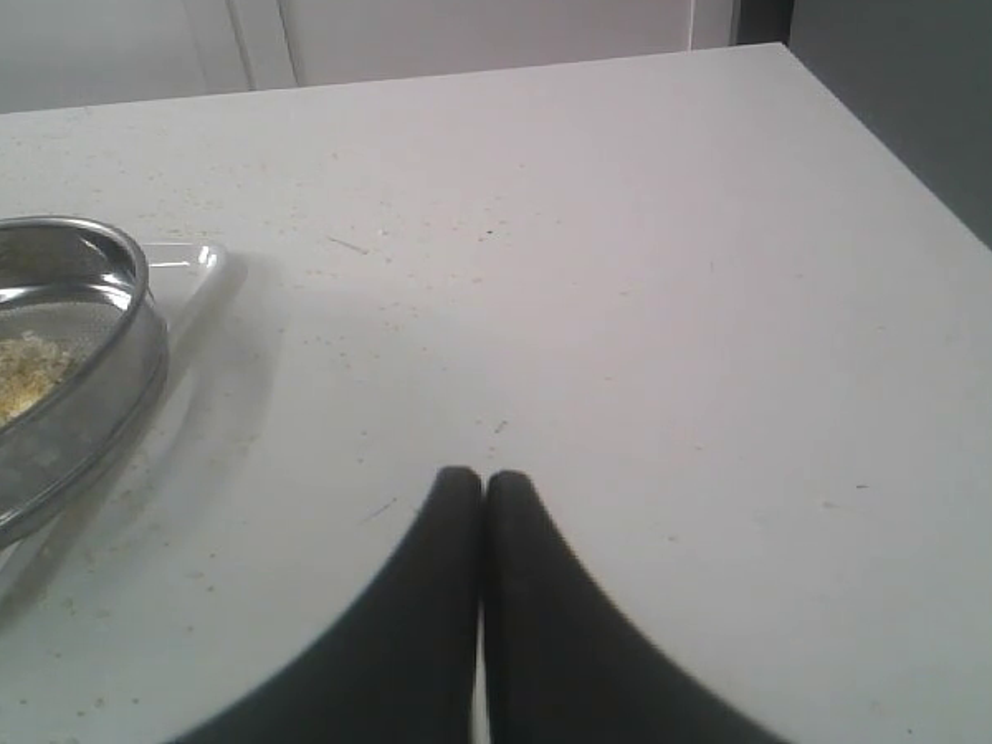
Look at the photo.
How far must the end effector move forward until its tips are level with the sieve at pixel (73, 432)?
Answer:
Looks like 17 centimetres.
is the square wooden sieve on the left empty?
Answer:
it's actually a round metal sieve, and it has some yellowish bits in it.
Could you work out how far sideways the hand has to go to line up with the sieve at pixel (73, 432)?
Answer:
Just about 15 centimetres left.
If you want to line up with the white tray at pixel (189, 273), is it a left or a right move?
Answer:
Left, I think.
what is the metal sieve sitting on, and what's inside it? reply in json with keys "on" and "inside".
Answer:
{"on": "pale tray", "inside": "yellowish crumbly bits"}
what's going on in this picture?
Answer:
a dark two-fingered gripper points out over a speckled white tabletop, with a round metal sieve holding some yellowish crumbly stuff on a pale tray at the left edge.
